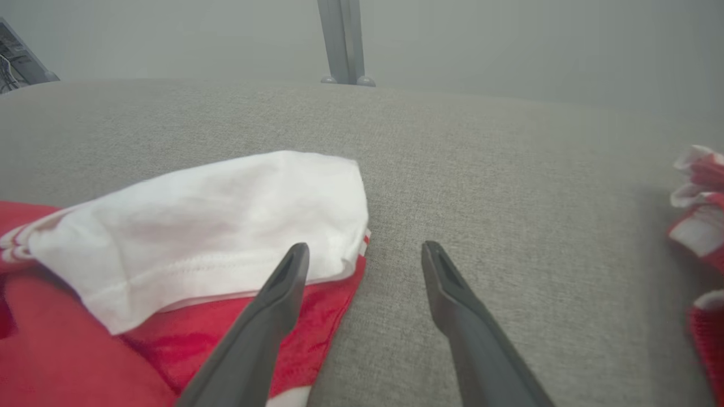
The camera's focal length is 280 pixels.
Looking at this photo, what's the depth of the point at column 182, row 237, in inches? 4.6 in
Looking at this photo, what's the depth of the point at column 530, row 150, in inches? 7.5 in
Looking at this photo, what's the depth of the point at column 93, row 234, in inches? 3.9 in
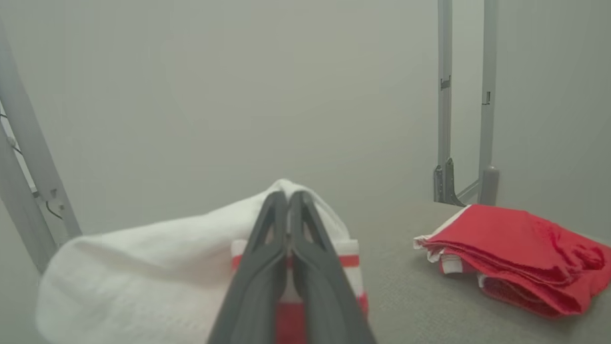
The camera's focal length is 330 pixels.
Looking at this photo, what's the depth of the point at column 85, row 161, in inches? 18.9 in
Looking at this photo, what's the depth of the point at column 588, row 261, in inches? 12.3 in
Looking at this photo, what's the depth of the point at column 364, row 85, in inches? 32.5 in
